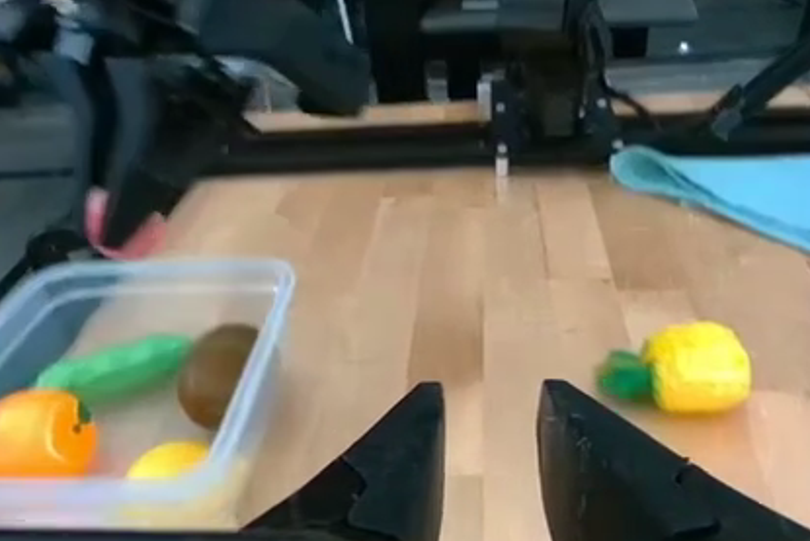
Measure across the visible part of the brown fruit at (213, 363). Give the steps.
Real size ~ 5.5 cm
Edge pixels: (191, 417), (231, 324)
Size in pixels = sqrt((231 - 191)**2 + (417 - 324)**2) = 101 px
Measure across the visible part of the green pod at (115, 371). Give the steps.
Real size ~ 3.0 cm
Edge pixels: (110, 349), (123, 398)
Size in pixels = sqrt((123 - 110)**2 + (398 - 349)**2) = 51 px
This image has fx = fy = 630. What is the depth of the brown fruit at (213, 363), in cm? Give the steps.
Distance = focal length * real size / size in pixels = 630 * 5.5 / 101 = 34.3 cm
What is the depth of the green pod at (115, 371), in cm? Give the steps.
Distance = focal length * real size / size in pixels = 630 * 3.0 / 51 = 37.1 cm
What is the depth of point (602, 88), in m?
0.599
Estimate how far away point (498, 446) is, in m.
0.339
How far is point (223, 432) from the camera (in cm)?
27.1
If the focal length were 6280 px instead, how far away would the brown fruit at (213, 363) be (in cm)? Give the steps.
Distance = focal length * real size / size in pixels = 6280 * 5.5 / 101 = 342.0 cm
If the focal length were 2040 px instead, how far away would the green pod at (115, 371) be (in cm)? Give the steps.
Distance = focal length * real size / size in pixels = 2040 * 3.0 / 51 = 120.0 cm
